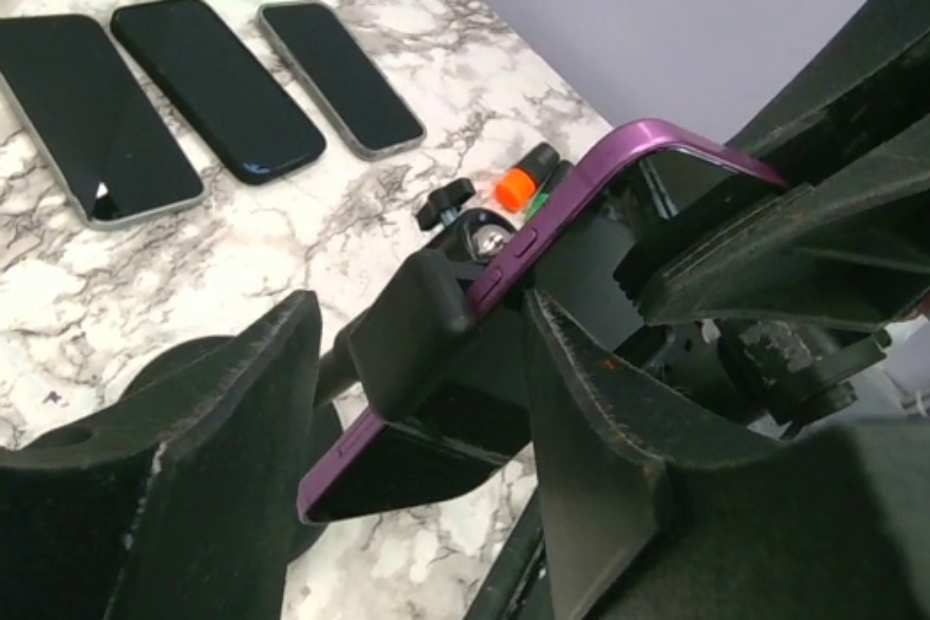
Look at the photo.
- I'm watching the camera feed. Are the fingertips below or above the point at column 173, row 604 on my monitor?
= Above
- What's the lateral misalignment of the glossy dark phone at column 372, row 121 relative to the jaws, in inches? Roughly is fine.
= left by 2
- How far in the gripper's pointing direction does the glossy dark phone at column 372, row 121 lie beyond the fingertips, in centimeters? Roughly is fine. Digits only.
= 31
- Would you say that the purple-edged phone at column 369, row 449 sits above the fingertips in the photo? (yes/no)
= No
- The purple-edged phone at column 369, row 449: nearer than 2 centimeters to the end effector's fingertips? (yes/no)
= No
